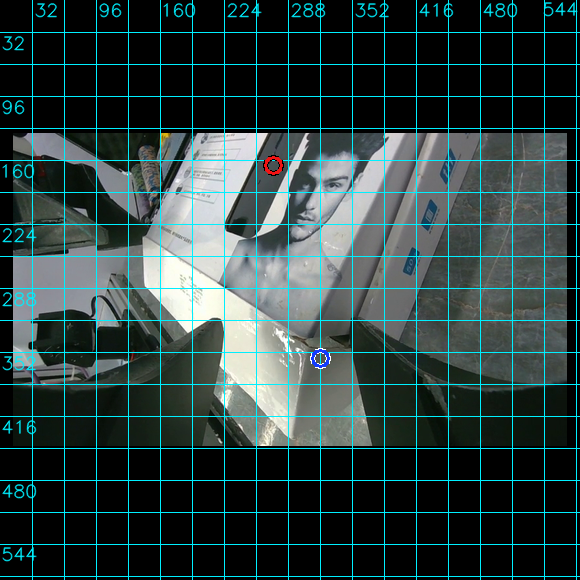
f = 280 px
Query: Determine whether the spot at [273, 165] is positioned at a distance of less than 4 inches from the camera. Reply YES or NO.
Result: NO
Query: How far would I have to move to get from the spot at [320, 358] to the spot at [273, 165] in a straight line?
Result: 5.5 inches
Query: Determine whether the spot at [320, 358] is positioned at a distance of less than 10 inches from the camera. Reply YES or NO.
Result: YES
